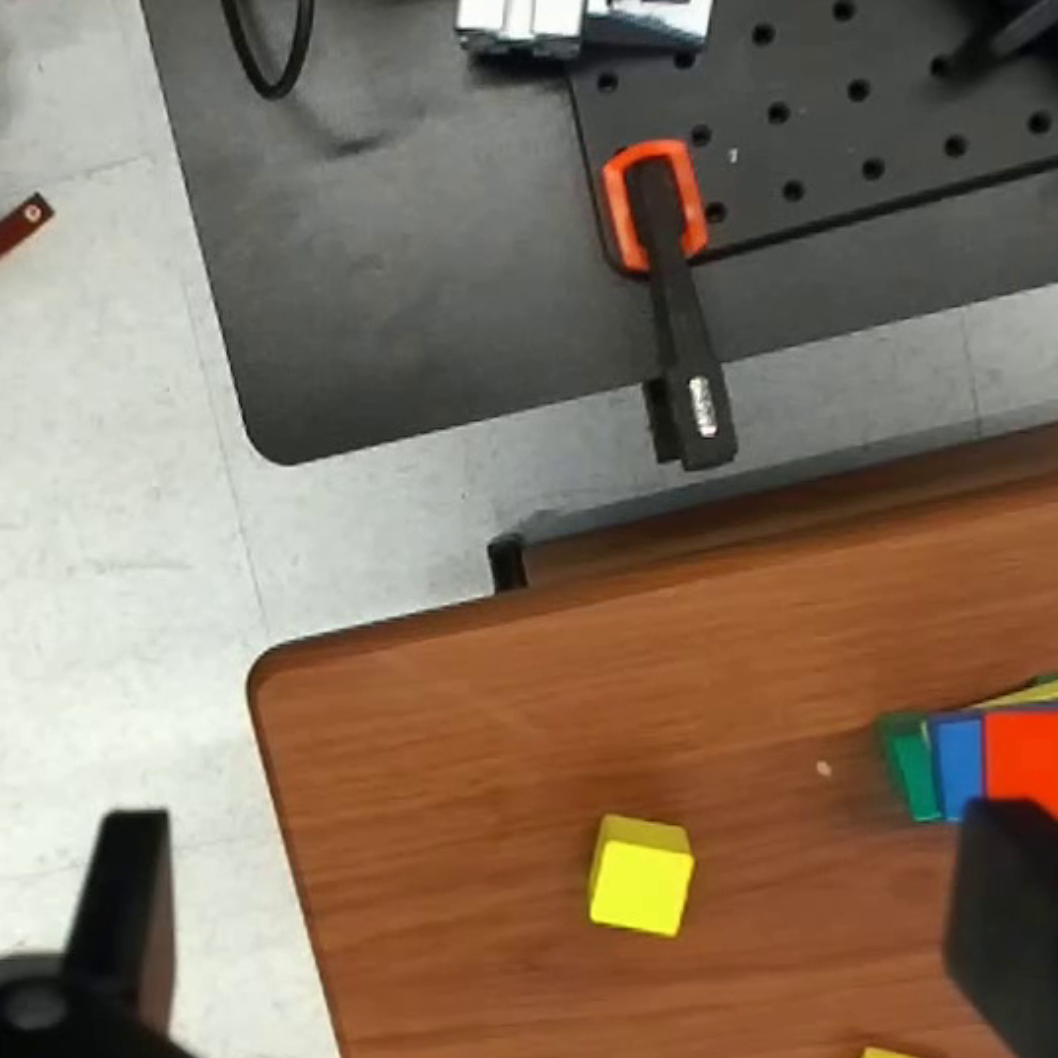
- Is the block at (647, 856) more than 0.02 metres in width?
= Yep
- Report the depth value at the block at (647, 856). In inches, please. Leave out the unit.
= 19.3
